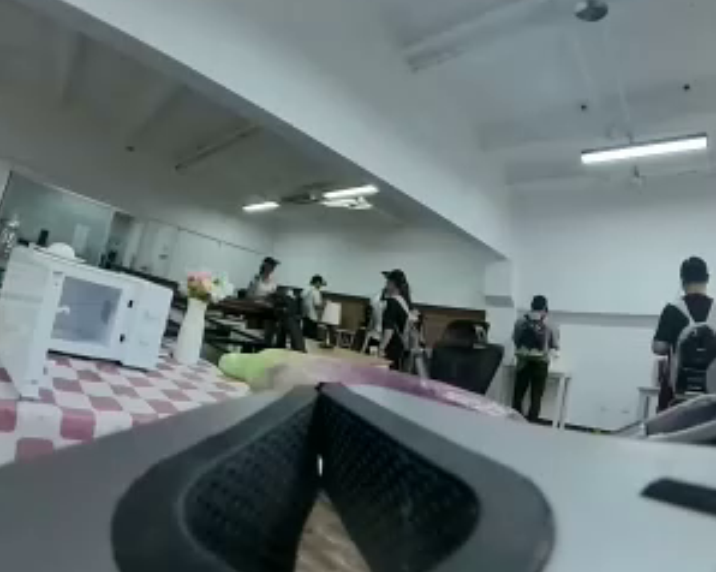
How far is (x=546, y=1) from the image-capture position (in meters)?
2.020

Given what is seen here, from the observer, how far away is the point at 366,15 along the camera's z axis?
2.503 meters

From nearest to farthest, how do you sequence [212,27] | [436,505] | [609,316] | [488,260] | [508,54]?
[436,505] < [212,27] < [508,54] < [609,316] < [488,260]

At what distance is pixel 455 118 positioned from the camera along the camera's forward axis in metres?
3.622

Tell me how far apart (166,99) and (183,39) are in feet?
9.261

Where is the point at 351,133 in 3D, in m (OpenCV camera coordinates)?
(-0.027, -1.119, 2.515)

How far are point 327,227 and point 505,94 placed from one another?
3.511m

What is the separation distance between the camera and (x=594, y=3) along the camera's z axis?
149.8cm

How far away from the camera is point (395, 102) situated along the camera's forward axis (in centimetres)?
288.5

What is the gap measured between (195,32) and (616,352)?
507.7 cm

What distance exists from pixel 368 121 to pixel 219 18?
1385 millimetres

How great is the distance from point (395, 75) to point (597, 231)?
127.56 inches

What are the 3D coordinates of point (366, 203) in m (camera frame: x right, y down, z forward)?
(0.144, -1.256, 5.467)

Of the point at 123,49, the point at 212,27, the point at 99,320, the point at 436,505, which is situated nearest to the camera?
the point at 436,505

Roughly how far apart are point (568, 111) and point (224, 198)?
4.979 meters

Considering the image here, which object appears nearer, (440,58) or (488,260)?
(440,58)

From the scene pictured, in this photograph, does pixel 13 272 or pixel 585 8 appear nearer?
pixel 13 272

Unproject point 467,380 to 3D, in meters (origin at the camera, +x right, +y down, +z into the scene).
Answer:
(0.635, 0.562, 2.150)

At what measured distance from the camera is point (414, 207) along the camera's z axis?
3.368 m

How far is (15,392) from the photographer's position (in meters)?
0.494

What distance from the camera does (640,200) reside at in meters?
3.892

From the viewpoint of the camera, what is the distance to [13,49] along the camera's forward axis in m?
2.644

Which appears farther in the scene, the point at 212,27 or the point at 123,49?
the point at 212,27
